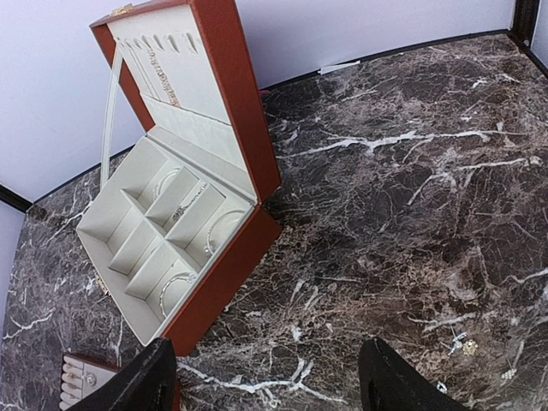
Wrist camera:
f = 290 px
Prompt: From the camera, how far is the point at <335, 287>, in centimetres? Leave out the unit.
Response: 25.3

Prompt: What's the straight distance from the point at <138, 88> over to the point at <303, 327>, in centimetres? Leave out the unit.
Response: 33.8

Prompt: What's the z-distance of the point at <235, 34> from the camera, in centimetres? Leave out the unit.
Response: 15.4

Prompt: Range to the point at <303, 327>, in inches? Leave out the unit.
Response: 9.8

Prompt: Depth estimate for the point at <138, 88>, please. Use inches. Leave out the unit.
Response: 13.1

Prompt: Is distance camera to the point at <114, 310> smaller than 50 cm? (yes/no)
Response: yes

